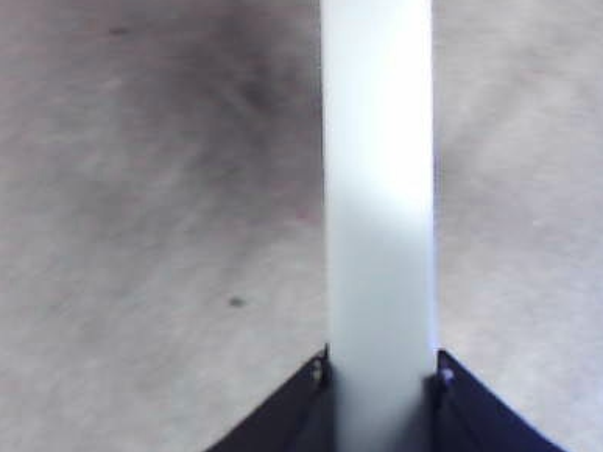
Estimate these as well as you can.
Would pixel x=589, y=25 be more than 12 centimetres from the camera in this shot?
Yes.
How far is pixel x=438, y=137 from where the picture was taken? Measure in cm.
About 26.7 centimetres.
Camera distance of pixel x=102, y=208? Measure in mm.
Looks like 303 millimetres.
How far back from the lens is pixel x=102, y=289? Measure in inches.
Close to 11.9 inches.
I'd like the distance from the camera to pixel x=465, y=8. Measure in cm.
26.6 centimetres, roughly.
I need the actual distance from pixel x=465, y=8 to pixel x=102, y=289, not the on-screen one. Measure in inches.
Close to 7.2 inches.
